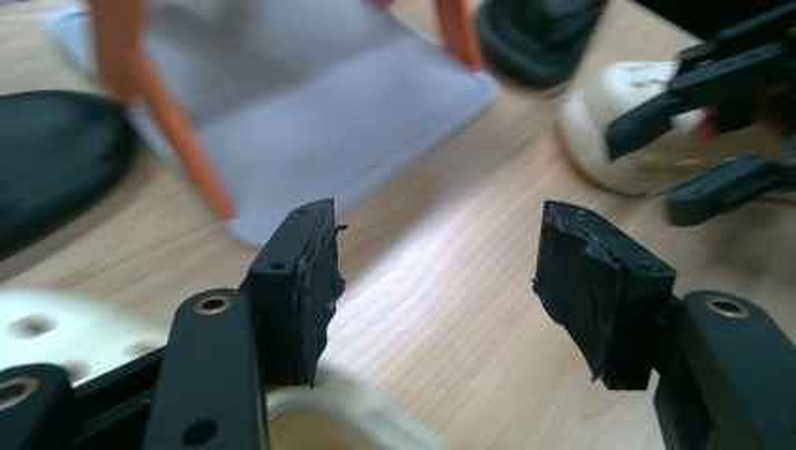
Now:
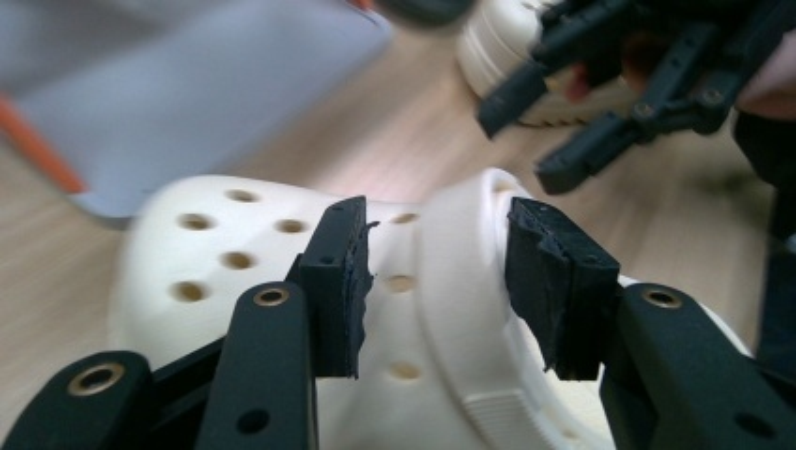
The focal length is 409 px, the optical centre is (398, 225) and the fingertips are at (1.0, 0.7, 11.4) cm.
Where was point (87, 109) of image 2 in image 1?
[239, 144]
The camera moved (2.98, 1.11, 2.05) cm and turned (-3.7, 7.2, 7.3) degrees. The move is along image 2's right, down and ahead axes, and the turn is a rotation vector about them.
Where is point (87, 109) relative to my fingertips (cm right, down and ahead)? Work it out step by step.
In image 1: (239, 144)
Lens distortion: small
With the camera's turn undone = (239, 144) rotated by (3.7, -7.2, -7.3) degrees = (162, 136)
Shift in x = 162 - 87 = 75 px
Pixels from centre = 162 - 398 = -236 px
Depth = (focal length * move right - pixels from centre * move ahead) / shift = (409 * 2.98 - (-236) * 2.05) / 75 = (1218.82 - (-483.8)) / 75 = 1702.62 / 75 = 22.7 cm
Right of the camera ~ -17.5 cm
Down from the camera ~ -6.5 cm
From the fingertips = (right, down, depth) - fingertips = (-17.5, -6.5, 22.7) - (1.0, 0.7, 11.4) = (-18.5, -7.2, 11.3) cm
Between the fingers? no
